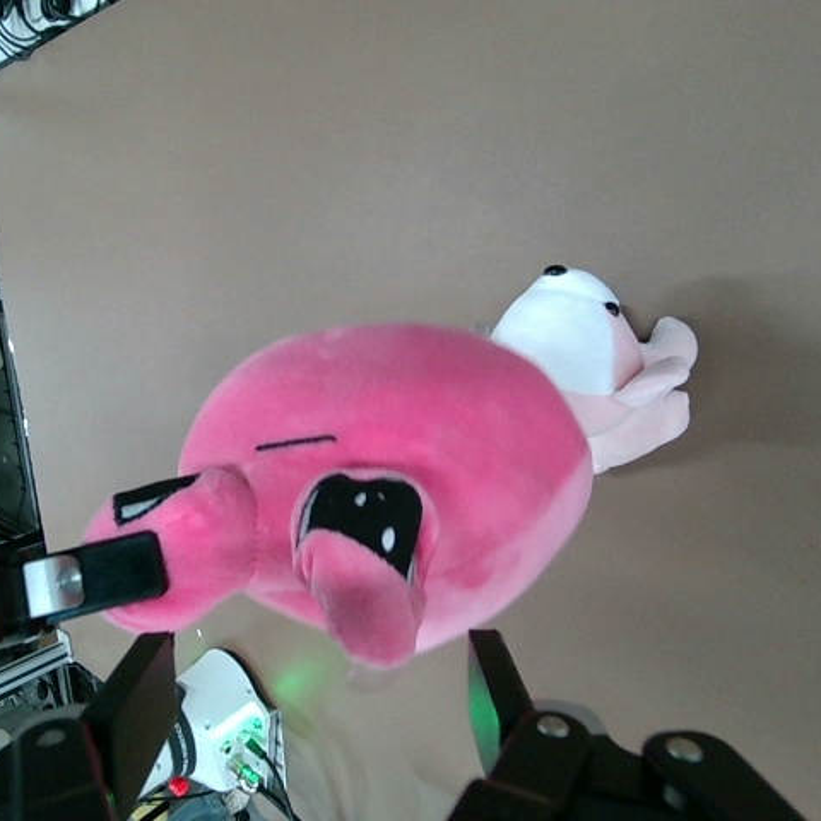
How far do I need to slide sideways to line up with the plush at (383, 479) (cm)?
Right by 1.7 centimetres.
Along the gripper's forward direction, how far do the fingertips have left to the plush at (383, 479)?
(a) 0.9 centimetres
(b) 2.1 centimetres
b
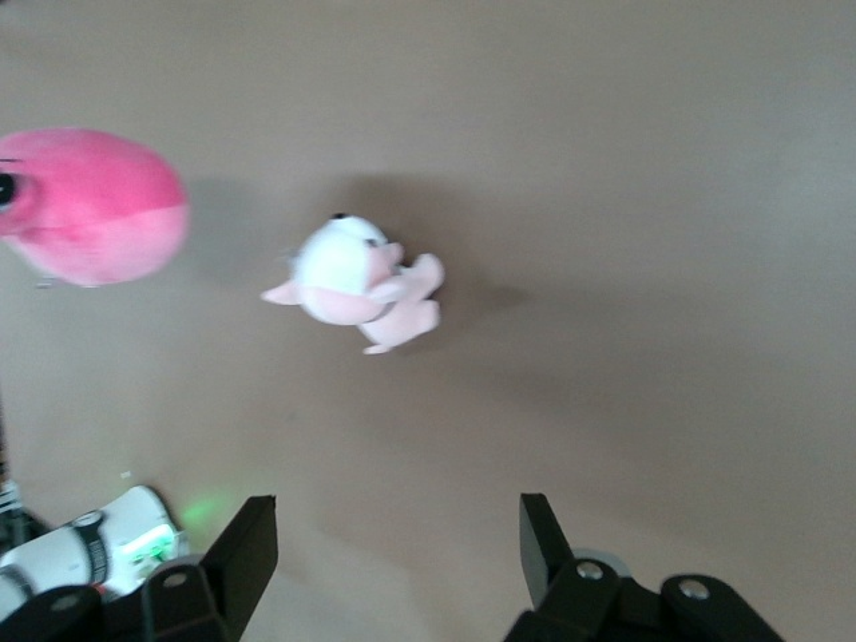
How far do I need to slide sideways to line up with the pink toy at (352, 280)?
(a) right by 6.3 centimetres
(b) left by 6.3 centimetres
b
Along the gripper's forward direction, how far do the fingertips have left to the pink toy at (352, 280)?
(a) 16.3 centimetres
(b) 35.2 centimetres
b
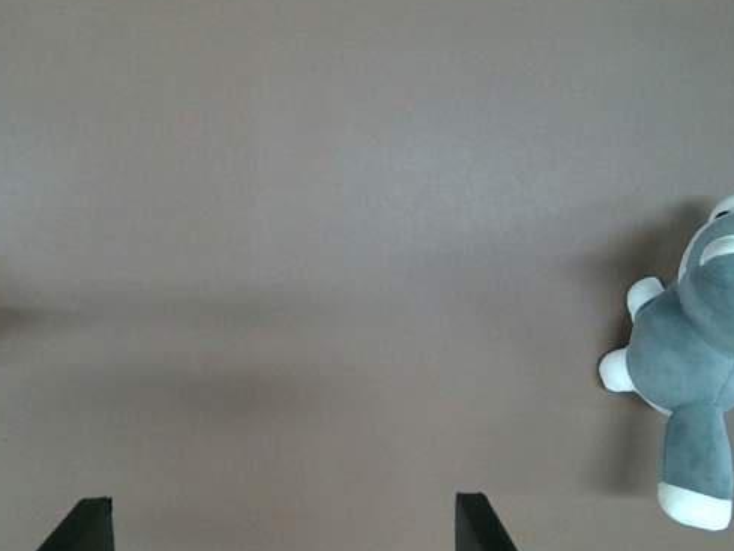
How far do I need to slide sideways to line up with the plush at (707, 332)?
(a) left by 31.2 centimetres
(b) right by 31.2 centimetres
b
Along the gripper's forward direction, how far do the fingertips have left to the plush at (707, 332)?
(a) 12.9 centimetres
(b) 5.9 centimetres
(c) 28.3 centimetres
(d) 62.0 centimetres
c
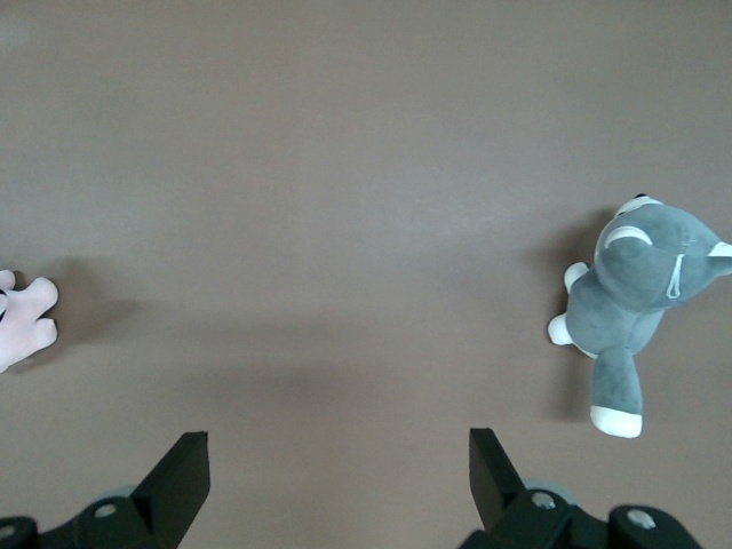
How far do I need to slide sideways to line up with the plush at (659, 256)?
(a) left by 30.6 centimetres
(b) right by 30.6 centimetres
b
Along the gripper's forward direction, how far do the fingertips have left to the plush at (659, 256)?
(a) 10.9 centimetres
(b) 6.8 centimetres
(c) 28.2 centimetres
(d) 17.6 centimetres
c
